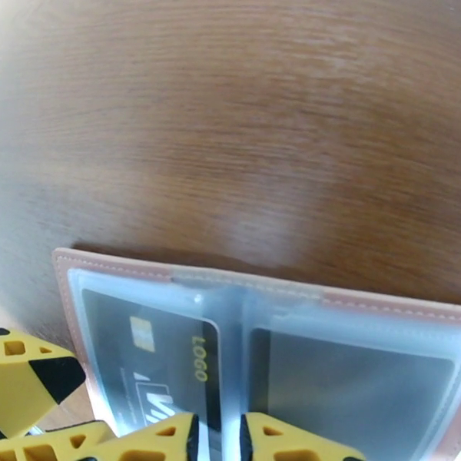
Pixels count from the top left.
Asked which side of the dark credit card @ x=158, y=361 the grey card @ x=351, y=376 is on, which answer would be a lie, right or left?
left
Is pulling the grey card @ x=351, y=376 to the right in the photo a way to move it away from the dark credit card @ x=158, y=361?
yes
